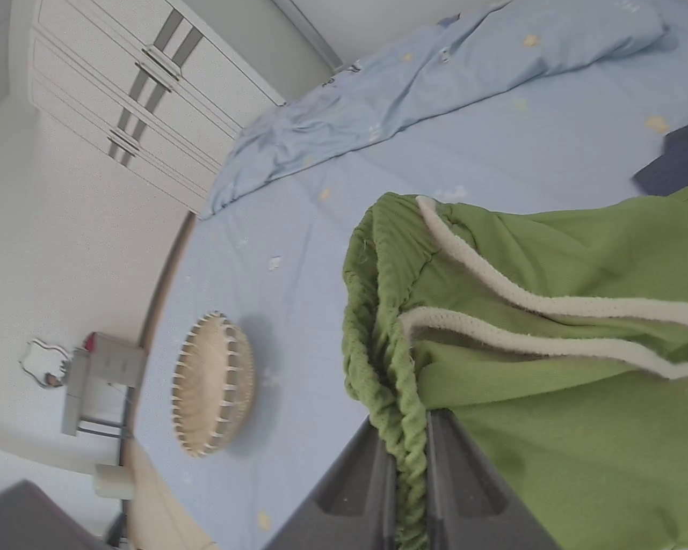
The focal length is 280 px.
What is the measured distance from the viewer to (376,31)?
1.14m

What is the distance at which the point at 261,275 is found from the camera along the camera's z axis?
2.080 ft

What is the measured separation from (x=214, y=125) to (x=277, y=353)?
137.7 cm

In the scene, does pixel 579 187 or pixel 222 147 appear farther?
pixel 222 147

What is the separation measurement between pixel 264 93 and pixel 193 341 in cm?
108.1

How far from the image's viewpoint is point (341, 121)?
2.038ft

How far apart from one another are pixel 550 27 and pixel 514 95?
6.44 inches

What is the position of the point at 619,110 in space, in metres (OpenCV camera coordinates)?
(0.384, -0.242, 0.236)

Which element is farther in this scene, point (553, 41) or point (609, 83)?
point (553, 41)

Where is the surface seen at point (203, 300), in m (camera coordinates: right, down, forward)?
(-0.425, 0.076, 0.819)

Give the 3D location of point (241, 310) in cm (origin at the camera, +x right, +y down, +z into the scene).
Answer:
(-23.6, 8.1, 63.4)

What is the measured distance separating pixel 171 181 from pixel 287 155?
1.58 meters

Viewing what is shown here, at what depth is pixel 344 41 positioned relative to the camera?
4.039ft

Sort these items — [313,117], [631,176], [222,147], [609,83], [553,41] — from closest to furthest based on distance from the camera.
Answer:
[631,176] < [609,83] < [553,41] < [313,117] < [222,147]

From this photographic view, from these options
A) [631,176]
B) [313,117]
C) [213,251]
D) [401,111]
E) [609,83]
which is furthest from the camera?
[213,251]

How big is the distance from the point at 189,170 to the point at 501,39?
1914 millimetres

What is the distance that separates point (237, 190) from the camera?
37.65 inches

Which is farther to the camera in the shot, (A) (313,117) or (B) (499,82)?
(A) (313,117)

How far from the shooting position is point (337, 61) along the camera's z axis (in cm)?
134.6

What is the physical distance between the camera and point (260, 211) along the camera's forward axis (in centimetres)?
79.7

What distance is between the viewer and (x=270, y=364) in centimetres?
49.1

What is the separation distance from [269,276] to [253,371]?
0.680 ft

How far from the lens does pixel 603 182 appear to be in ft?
0.77
